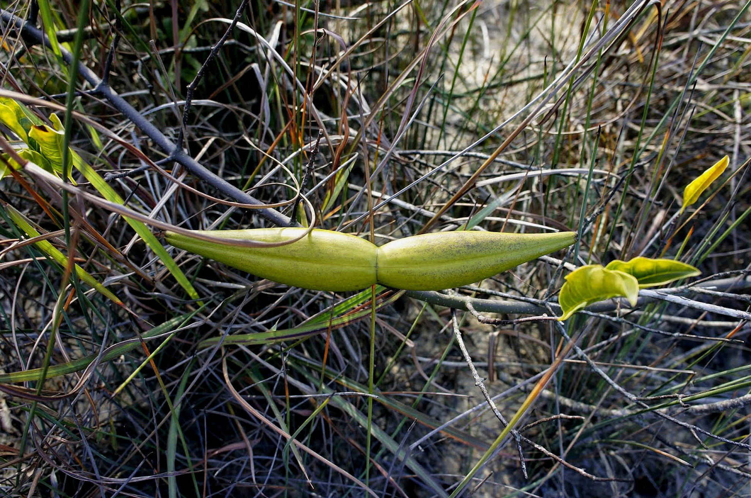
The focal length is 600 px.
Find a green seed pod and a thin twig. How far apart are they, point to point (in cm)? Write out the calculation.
Green seed pod: pixel (373, 260), depth ≈ 24.4 cm
Thin twig: pixel (484, 390), depth ≈ 25.8 cm
Difference across the image ≈ 7.4 cm
Depth difference = 25.8 − 24.4 = 1.4 cm
Total distance = √(difference across the image² + depth difference²) = √(7.4² + 1.4²) = 7.5 cm
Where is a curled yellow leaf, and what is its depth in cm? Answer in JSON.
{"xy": [654, 270], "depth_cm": 20.5}
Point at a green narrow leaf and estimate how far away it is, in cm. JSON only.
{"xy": [135, 224], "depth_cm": 28.0}
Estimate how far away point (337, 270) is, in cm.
24.2
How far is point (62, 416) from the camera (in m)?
0.300
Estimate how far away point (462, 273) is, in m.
0.244
